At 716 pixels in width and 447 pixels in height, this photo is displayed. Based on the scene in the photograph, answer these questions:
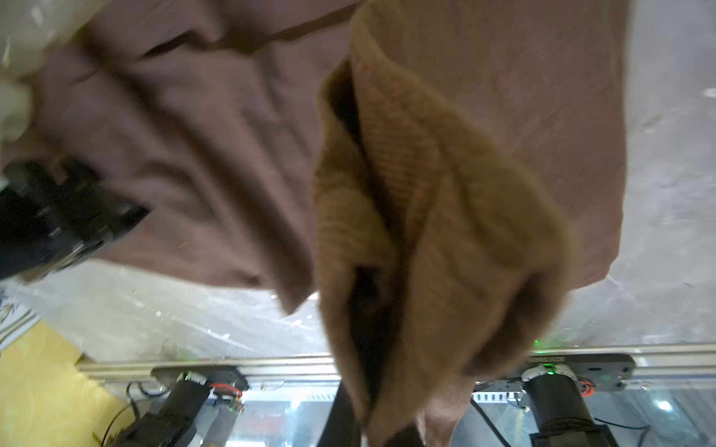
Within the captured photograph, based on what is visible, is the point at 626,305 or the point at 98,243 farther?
the point at 626,305

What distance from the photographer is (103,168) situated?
239 millimetres

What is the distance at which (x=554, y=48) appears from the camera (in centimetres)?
15.5

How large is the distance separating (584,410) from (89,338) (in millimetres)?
777

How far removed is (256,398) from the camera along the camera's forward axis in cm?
50.9

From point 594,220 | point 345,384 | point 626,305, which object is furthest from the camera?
point 626,305

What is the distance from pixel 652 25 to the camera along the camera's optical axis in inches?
6.25

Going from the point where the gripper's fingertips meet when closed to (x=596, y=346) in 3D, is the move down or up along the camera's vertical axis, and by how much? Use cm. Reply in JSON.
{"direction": "down", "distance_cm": 9.6}

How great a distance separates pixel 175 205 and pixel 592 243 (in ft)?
1.303

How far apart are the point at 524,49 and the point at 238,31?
0.187 meters

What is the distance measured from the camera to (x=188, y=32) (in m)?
0.178

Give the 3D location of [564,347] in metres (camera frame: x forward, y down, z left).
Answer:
(0.327, 0.150, -0.267)

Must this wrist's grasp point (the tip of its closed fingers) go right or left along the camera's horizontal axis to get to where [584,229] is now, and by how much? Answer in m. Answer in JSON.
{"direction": "right", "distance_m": 0.196}

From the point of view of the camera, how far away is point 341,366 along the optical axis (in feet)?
0.212

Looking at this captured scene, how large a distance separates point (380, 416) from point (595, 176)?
9.34 inches

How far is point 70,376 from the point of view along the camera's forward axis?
1.739 feet

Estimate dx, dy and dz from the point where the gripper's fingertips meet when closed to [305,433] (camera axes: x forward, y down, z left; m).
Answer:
(0.472, 0.391, 0.123)

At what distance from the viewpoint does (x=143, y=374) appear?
50.6 cm

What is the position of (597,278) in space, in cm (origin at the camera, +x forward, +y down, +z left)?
(25.5, 5.1, -24.2)

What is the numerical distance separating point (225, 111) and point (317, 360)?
361 mm

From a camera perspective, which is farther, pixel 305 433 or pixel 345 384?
pixel 305 433

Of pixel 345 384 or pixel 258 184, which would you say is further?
pixel 258 184

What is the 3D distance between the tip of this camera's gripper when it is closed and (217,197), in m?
0.205

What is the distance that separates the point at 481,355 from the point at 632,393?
19.18 inches

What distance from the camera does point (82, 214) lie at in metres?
0.204

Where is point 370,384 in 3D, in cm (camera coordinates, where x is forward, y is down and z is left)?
(6.9, 4.1, -0.3)

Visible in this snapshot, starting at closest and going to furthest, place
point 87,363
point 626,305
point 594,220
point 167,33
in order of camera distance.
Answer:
1. point 167,33
2. point 594,220
3. point 626,305
4. point 87,363
